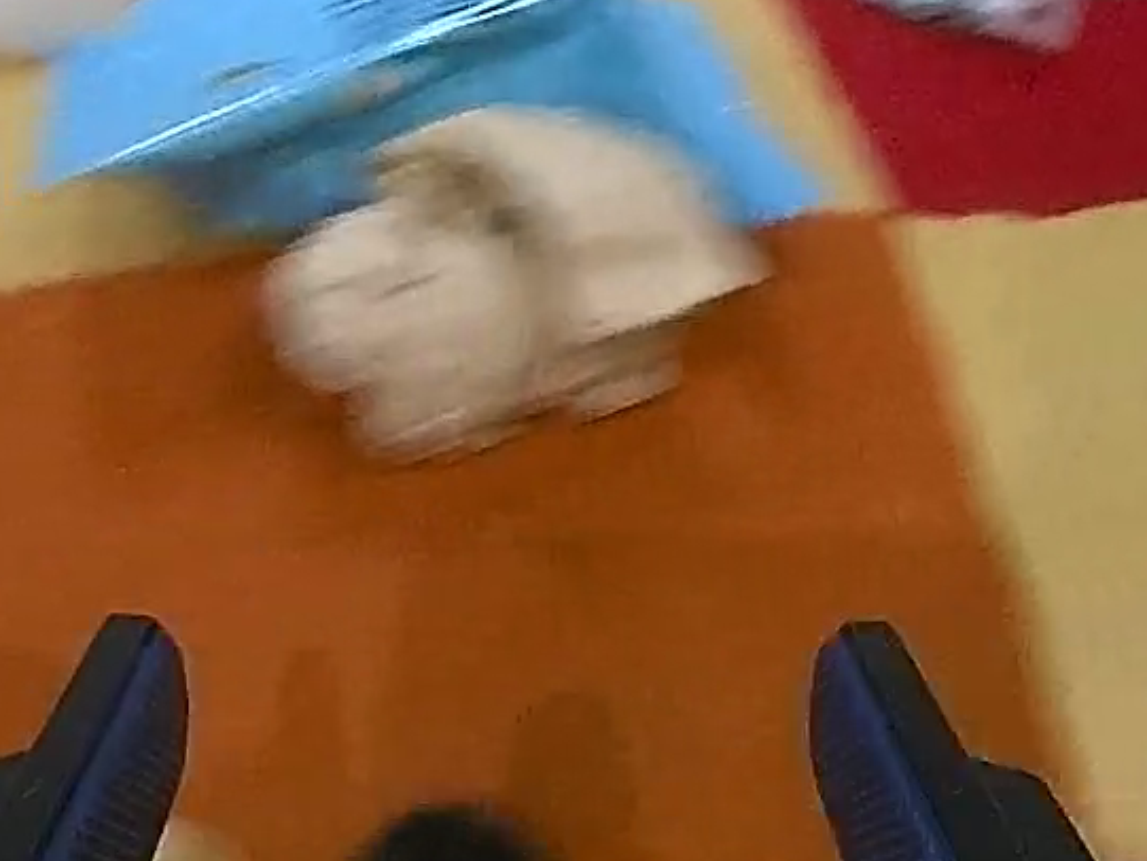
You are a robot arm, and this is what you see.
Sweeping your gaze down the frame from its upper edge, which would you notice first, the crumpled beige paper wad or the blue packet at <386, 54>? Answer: The blue packet
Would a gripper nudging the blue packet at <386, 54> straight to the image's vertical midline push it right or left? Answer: Right
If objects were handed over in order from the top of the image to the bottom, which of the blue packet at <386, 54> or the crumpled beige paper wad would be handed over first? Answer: The blue packet
